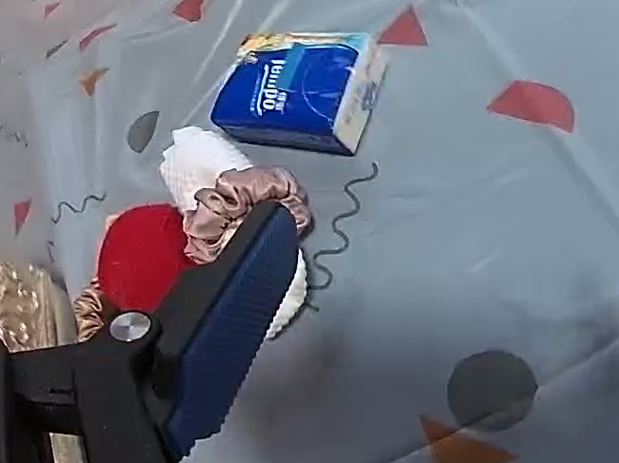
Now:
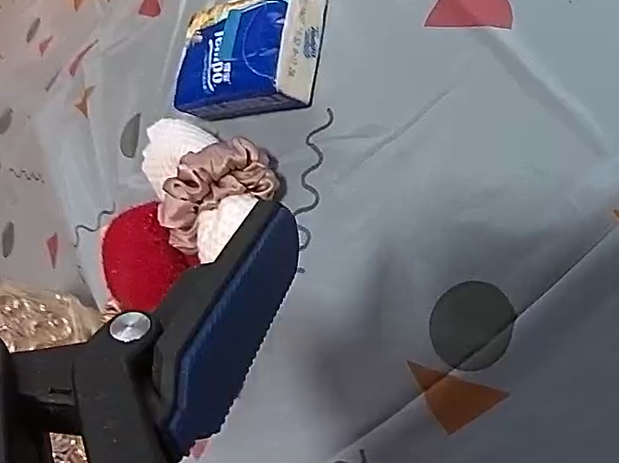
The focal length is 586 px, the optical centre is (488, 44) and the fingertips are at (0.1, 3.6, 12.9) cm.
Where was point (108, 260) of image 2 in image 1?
[108, 251]
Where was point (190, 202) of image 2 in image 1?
[223, 217]
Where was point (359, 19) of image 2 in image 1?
[419, 86]
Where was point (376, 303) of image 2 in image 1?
[396, 353]
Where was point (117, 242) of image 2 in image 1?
[125, 237]
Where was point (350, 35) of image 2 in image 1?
[408, 99]
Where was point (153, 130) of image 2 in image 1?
[181, 135]
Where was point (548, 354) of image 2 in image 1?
[562, 426]
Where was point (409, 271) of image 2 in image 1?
[434, 330]
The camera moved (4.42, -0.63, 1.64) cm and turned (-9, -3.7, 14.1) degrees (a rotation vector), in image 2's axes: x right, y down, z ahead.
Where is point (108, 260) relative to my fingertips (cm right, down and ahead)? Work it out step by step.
Match in image 1: (108, 251)
Lens distortion: too large to triangulate
Estimated depth ~ 20.3 cm
Right of the camera ~ -16.6 cm
Down from the camera ~ 9.4 cm
From the fingertips = (right, down, depth) - fingertips = (-16.6, 9.4, 20.3) - (0.1, 3.6, 12.9) = (-16.7, 5.8, 7.4) cm
Is that point where the fingertips would close? no
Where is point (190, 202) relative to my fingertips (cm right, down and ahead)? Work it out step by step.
Match in image 1: (223, 217)
Lens distortion: too large to triangulate
Estimated depth ~ 20.9 cm
Right of the camera ~ -12.0 cm
Down from the camera ~ 6.4 cm
From the fingertips = (right, down, depth) - fingertips = (-12.0, 6.4, 20.9) - (0.1, 3.6, 12.9) = (-12.1, 2.8, 8.0) cm
Is that point where the fingertips would close? no
